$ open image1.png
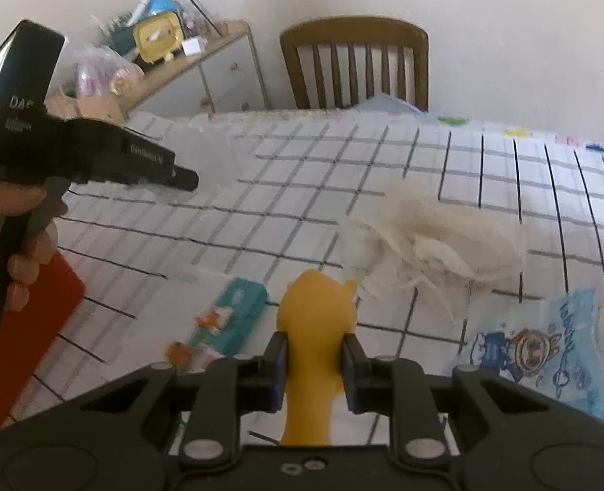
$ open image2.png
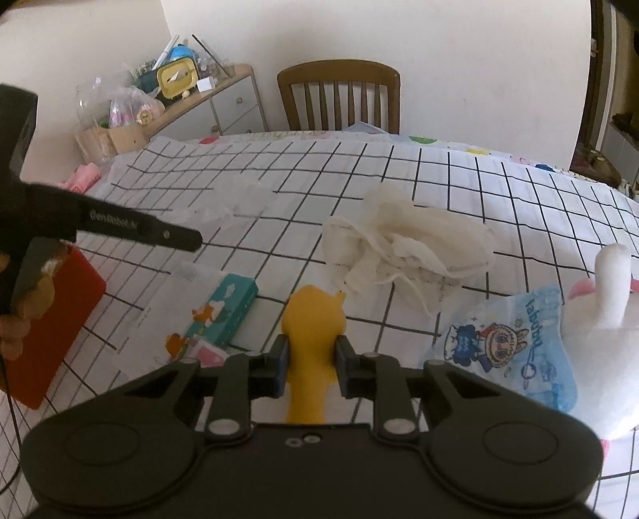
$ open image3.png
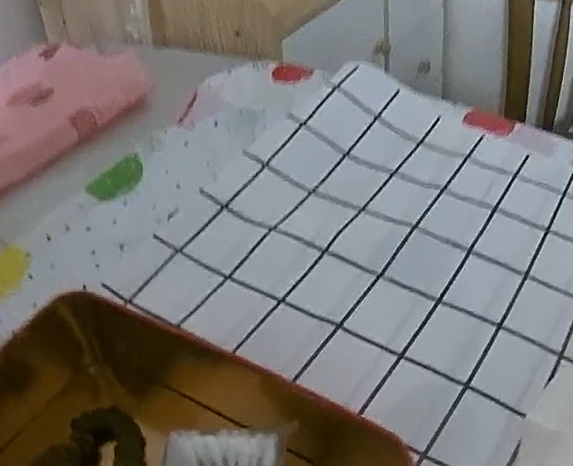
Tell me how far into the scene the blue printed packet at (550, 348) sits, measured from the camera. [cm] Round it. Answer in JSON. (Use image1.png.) {"estimate_cm": 18}
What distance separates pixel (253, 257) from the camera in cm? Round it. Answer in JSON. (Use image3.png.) {"estimate_cm": 39}
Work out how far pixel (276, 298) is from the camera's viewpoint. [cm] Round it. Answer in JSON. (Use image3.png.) {"estimate_cm": 37}
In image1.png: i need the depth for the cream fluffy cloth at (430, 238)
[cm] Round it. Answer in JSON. {"estimate_cm": 24}
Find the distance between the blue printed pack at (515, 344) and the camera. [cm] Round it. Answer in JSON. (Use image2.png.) {"estimate_cm": 15}
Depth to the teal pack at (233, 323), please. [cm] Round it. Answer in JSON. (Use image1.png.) {"estimate_cm": 24}
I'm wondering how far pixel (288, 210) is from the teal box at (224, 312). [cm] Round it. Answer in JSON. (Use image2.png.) {"estimate_cm": 14}
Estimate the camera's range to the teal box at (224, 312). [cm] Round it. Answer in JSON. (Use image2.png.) {"estimate_cm": 21}
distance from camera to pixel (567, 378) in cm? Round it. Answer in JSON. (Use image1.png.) {"estimate_cm": 15}
